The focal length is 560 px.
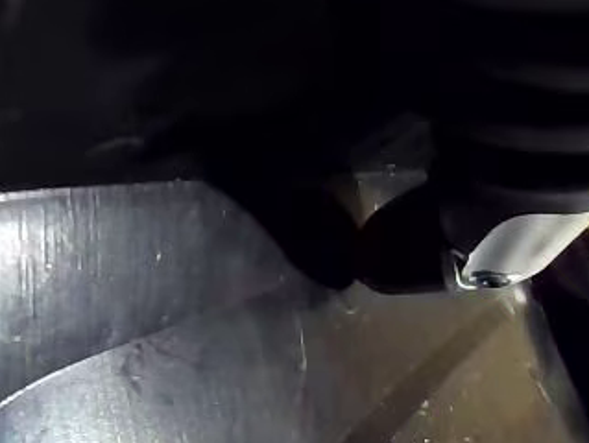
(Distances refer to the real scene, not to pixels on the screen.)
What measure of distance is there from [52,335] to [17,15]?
53 millimetres

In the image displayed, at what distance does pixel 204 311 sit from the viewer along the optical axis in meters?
0.09

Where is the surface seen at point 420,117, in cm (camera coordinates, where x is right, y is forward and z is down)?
(1.5, 7.5, -1.2)

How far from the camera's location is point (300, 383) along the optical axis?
0.10 m

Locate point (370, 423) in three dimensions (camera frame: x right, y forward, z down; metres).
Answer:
(0.015, 0.111, 0.041)

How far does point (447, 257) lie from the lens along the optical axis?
0.09 meters

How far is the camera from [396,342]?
0.12 meters

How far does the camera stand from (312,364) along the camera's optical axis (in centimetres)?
10.3

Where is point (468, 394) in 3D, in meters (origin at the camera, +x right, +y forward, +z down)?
(0.041, 0.134, 0.041)

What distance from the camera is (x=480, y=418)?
0.448 ft

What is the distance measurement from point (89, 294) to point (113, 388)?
0.66 inches

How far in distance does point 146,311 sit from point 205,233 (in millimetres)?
29

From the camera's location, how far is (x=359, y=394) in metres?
0.11

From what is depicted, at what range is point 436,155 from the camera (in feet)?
0.23

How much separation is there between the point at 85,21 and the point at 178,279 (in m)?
0.05

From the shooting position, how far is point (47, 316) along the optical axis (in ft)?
0.27
